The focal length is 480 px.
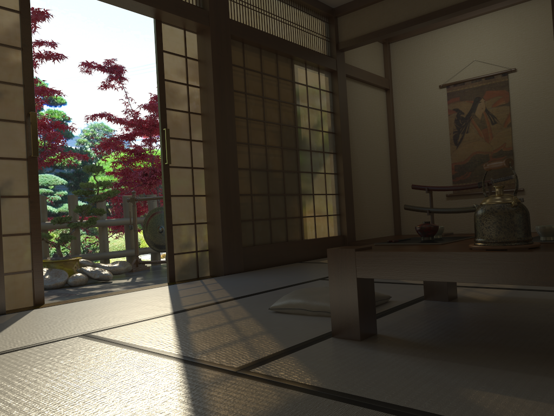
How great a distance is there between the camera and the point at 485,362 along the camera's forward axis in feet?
4.90

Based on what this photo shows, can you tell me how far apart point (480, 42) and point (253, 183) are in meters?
3.65

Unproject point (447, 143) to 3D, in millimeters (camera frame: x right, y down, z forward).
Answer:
(2280, -859, 6429)

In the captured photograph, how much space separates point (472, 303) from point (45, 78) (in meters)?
9.47

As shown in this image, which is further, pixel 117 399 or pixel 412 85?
pixel 412 85

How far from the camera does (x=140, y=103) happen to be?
34.6 ft

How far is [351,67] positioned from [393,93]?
1.11m

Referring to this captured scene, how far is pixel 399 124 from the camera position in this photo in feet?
22.5

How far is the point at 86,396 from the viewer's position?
140 centimetres

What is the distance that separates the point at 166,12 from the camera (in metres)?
3.95

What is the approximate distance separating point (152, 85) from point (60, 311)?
28.3 ft

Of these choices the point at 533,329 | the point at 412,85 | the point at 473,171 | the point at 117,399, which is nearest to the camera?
the point at 117,399

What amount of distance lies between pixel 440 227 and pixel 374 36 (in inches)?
155

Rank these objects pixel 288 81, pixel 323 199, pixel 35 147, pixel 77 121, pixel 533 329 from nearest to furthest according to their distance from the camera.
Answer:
pixel 533 329 < pixel 35 147 < pixel 288 81 < pixel 323 199 < pixel 77 121

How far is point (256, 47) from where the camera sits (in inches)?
193

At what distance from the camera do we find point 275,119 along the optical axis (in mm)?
5052

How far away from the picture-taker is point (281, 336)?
197 cm

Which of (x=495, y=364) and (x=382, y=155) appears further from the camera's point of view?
(x=382, y=155)

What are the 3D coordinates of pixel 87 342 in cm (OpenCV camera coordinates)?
(-81, 57, 205)

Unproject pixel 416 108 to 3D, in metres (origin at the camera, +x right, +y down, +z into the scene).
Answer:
(1.95, -1.39, 6.70)

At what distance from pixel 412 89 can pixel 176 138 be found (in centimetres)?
392

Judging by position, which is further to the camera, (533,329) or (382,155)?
(382,155)

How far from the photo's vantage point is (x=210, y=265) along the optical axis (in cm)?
436
